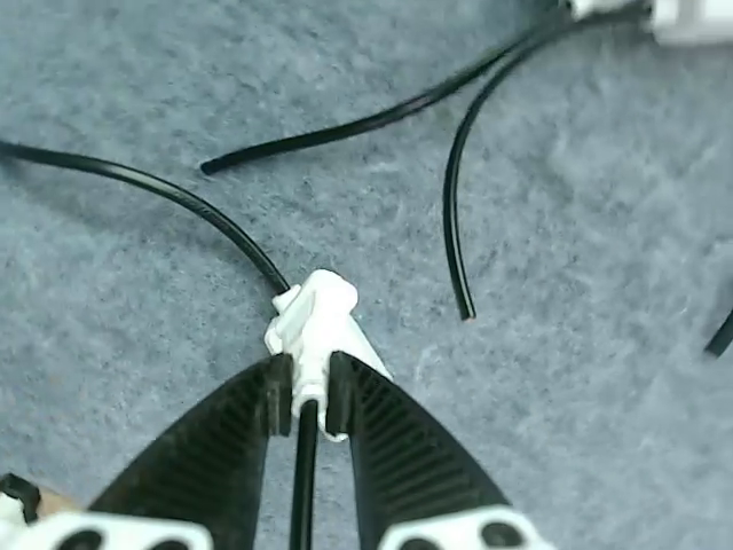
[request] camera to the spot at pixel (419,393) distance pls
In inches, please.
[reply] 8.7 in
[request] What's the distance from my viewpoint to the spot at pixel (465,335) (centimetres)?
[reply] 21.3 cm
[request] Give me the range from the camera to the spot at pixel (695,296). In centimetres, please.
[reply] 19.9 cm
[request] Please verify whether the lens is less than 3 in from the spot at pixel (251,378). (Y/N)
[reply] N
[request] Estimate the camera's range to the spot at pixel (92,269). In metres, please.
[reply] 0.222 m
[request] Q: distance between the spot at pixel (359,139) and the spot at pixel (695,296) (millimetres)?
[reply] 142 mm
